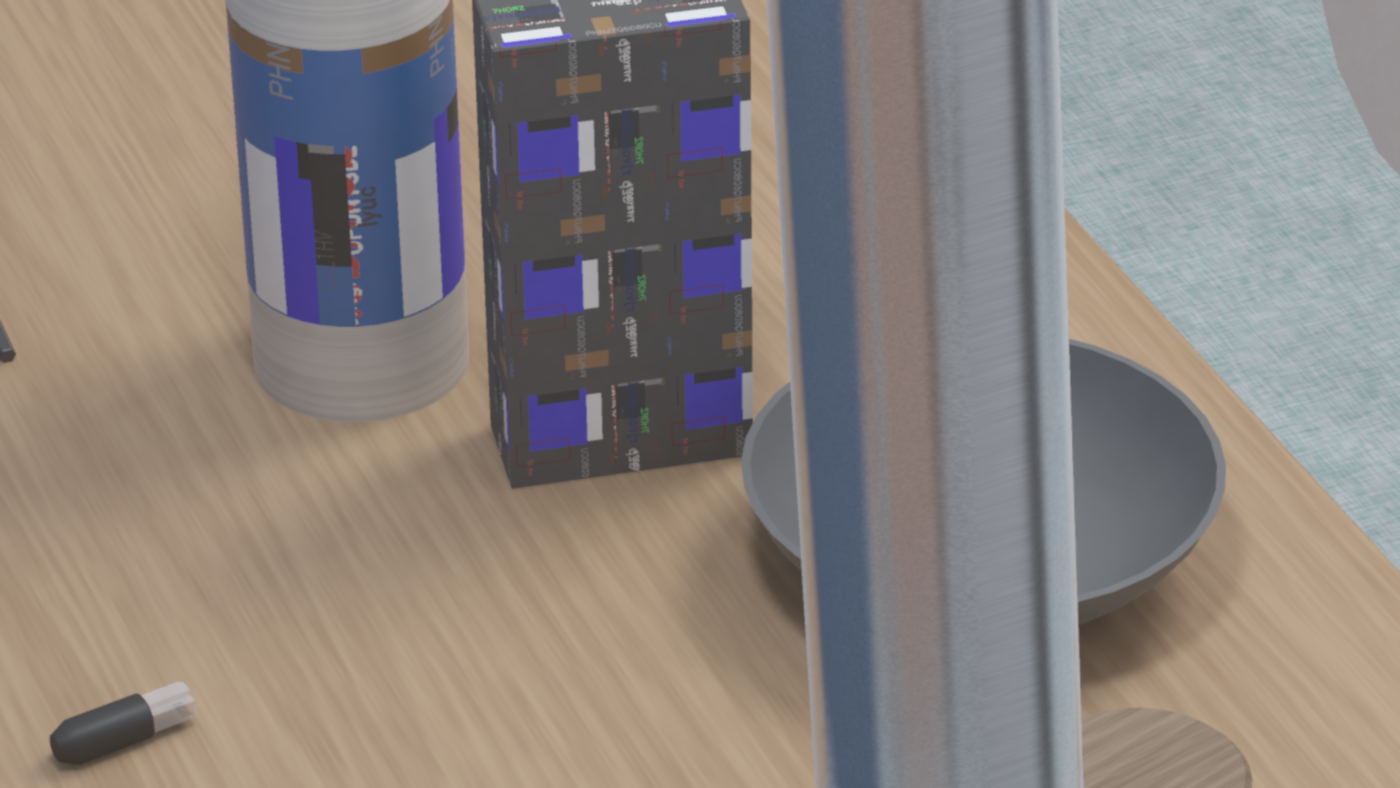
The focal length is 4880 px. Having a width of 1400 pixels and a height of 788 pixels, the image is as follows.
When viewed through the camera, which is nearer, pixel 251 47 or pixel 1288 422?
pixel 251 47

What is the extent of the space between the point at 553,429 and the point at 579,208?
88 mm

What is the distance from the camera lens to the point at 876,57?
103.0 cm

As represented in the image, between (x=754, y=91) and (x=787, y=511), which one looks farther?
(x=754, y=91)

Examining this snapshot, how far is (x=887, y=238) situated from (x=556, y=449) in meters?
0.615

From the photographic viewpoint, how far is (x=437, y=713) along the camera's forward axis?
1.562 m

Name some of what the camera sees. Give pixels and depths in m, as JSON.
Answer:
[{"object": "plug", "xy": [121, 724], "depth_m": 1.540}]

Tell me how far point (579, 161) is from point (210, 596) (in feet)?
0.621

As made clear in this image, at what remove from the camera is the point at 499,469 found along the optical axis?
1.670 meters

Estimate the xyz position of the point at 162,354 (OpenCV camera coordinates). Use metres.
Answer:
(-0.190, -0.014, 1.730)

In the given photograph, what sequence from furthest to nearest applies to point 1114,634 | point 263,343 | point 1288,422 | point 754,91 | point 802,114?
1. point 1288,422
2. point 754,91
3. point 263,343
4. point 1114,634
5. point 802,114

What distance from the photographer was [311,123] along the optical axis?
63.99 inches

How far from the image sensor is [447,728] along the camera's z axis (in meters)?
1.555

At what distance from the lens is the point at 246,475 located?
166.9cm

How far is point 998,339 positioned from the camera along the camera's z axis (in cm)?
106.3

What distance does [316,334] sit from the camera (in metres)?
1.675

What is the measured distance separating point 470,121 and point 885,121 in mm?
830

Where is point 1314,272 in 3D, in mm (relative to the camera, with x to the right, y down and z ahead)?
(422, -83, 3354)
